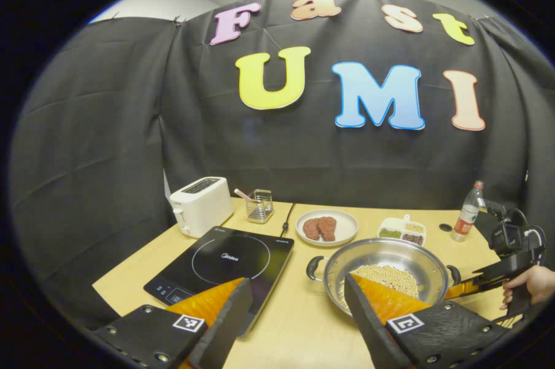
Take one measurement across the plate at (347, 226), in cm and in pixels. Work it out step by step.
True size ≈ 22.3 cm
Opposite edges: (295, 228), (358, 228)
Size in the image = 358 - 295 = 63 px
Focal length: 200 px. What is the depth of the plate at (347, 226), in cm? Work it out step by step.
Depth = focal length · true size / size in the image = 200 · 22.3 / 63 = 70.8 cm
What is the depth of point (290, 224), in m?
0.731
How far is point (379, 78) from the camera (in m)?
0.658
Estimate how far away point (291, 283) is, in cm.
43.2
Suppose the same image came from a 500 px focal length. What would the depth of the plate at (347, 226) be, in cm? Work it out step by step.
Depth = focal length · true size / size in the image = 500 · 22.3 / 63 = 177.0 cm
